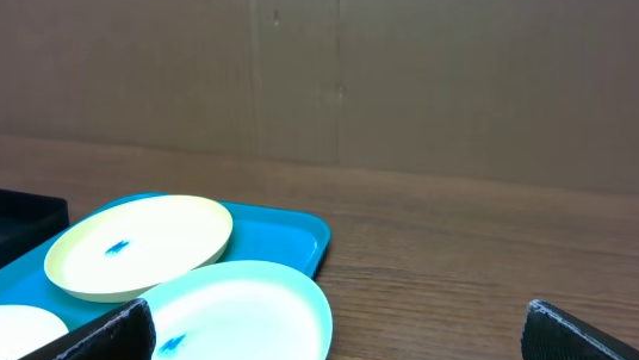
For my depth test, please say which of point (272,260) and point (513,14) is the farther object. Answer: point (513,14)
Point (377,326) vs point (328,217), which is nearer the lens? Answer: point (377,326)
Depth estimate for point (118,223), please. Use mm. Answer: 477 mm
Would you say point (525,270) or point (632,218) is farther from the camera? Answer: point (632,218)
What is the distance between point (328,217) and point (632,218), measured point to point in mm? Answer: 392 mm
